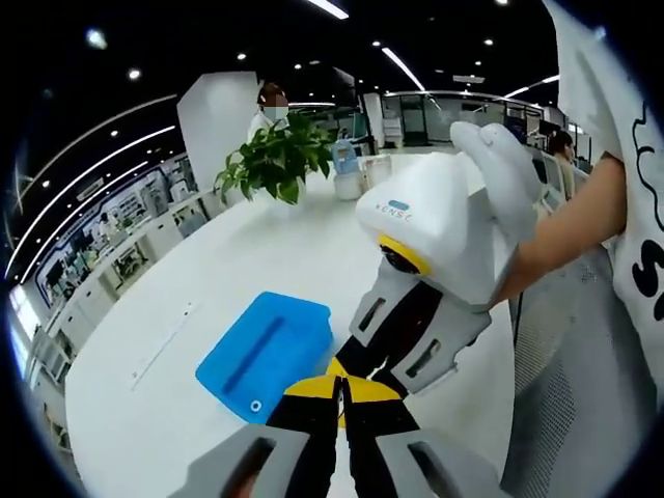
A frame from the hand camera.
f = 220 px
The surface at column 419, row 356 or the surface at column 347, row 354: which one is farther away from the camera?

The surface at column 347, row 354.

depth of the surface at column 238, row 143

2.189 m.

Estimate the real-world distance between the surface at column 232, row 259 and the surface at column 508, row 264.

0.599 m.

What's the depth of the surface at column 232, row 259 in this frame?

0.543 m.

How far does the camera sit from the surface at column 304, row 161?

0.565 m.

